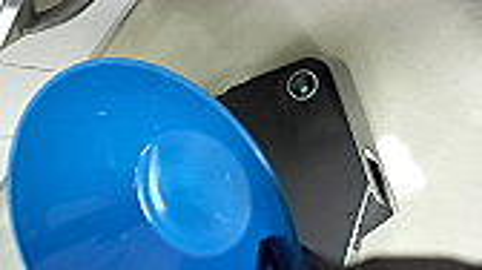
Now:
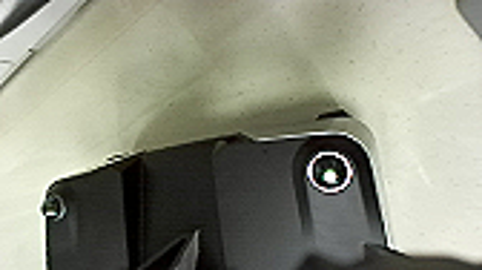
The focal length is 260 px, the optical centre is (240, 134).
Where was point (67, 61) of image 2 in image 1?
hidden
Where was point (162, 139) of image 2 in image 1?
hidden
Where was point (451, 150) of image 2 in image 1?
[430, 78]
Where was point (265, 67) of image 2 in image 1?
[265, 41]
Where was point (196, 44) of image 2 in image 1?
[209, 34]
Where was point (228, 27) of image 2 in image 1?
[232, 15]
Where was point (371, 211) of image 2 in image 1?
[336, 107]
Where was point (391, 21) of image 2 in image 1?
out of view
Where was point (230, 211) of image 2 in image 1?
hidden
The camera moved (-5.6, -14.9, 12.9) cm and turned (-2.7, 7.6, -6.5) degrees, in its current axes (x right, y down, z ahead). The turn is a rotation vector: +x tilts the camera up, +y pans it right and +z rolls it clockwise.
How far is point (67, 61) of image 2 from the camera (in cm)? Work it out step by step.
Same point in image 1: hidden, so can't triangulate
Depth by eye ≈ 89.6 cm
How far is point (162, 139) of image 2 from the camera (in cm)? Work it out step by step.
Same point in image 1: hidden, so can't triangulate
Depth by eye ≈ 77.6 cm
